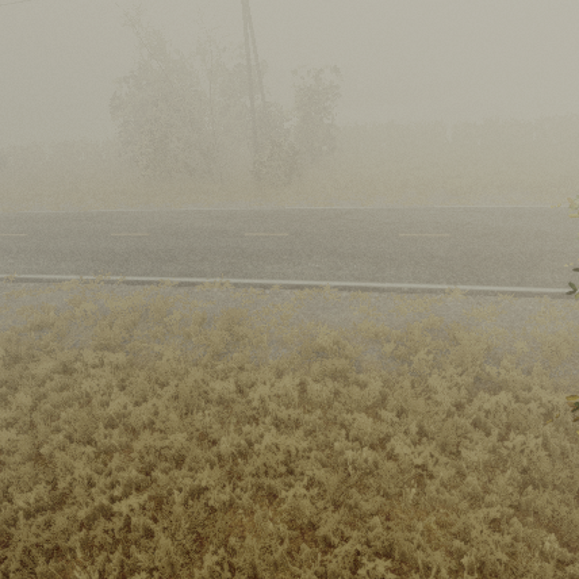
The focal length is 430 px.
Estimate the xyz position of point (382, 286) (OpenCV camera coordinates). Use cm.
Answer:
(273, -11, 1270)

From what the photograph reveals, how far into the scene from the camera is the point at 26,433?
9.02 m

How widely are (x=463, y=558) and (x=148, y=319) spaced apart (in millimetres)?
9252

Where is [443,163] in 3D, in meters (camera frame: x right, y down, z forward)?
(9.14, -7.54, 25.49)

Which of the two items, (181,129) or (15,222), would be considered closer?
(15,222)

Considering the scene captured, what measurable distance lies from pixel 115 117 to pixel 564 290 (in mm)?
27608

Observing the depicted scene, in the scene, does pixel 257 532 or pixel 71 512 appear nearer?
pixel 257 532

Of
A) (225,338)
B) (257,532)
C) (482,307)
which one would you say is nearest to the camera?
(257,532)

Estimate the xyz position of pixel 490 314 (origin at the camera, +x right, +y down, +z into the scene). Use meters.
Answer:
(5.19, 0.64, 11.18)

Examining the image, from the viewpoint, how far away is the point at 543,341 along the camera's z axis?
9.71 meters

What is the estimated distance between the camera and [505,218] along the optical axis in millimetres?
16398

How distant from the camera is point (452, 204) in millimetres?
18967

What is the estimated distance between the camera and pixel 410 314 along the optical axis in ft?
37.8

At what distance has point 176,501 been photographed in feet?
23.1

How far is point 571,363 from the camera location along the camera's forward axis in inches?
370

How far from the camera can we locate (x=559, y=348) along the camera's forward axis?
354 inches

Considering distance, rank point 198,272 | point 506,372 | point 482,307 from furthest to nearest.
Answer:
point 198,272 > point 482,307 > point 506,372

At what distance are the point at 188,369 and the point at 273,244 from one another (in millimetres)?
7137

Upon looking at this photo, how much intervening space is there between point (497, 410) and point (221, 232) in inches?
482

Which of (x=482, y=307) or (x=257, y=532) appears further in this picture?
(x=482, y=307)

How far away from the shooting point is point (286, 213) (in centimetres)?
1908
